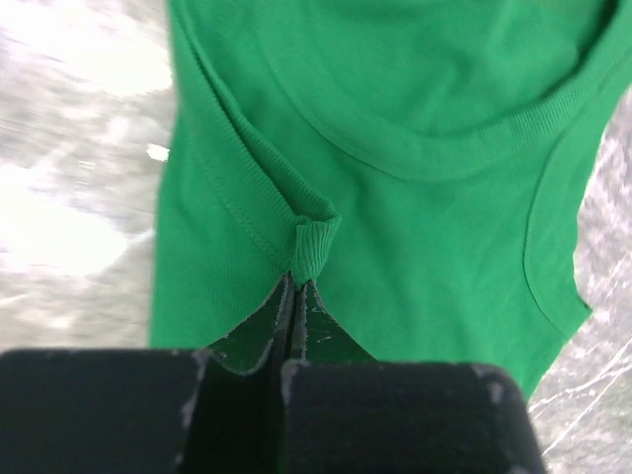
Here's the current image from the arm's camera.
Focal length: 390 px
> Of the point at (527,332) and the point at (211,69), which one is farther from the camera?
Probably the point at (527,332).
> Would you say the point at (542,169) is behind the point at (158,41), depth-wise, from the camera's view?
Yes
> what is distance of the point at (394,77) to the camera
Maybe 18.8 cm.
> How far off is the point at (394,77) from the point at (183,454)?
Roughly 19.0 cm.
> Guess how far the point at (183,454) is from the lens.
Roughly 3.2 cm from the viewpoint.
